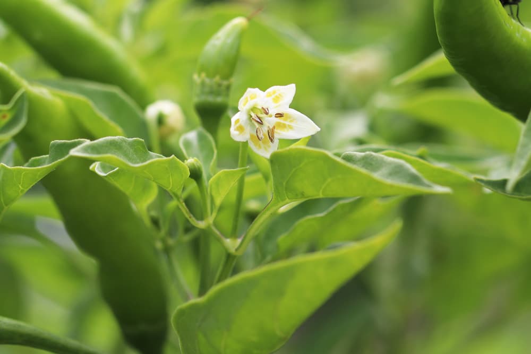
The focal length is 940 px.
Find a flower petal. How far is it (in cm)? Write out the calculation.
Position in the image: (292, 124)
Edge pixels: (266, 120), (320, 129)
Span in pixels = sqrt((320 - 266)**2 + (129 - 120)**2) = 55 px
True span ~ 1.4 cm
Distance from the camera = focal length * true span / span in pixels = 940 * 1.4 / 55 = 23.9 cm
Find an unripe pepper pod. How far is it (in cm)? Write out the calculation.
Position in the image: (217, 73)
Edge pixels: (205, 127), (231, 20)
Span in pixels = sqrt((231 - 205)**2 + (127 - 20)**2) = 110 px
True span ~ 3.1 cm
Distance from the camera = focal length * true span / span in pixels = 940 * 3.1 / 110 = 26.5 cm
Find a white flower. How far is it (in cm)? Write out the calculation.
Position in the image: (270, 119)
Edge pixels: (231, 122), (310, 119)
Span in pixels = sqrt((310 - 231)**2 + (122 - 119)**2) = 79 px
True span ~ 2.0 cm
Distance from the camera = focal length * true span / span in pixels = 940 * 2.0 / 79 = 23.8 cm
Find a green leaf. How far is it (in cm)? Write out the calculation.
Position in the image: (342, 177)
Edge pixels: (272, 172), (448, 189)
Span in pixels = sqrt((448 - 272)**2 + (189 - 172)**2) = 177 px
True span ~ 4.1 cm
Distance from the camera = focal length * true span / span in pixels = 940 * 4.1 / 177 = 21.8 cm
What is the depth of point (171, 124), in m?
0.29
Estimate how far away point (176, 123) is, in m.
0.29
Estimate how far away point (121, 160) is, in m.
0.21
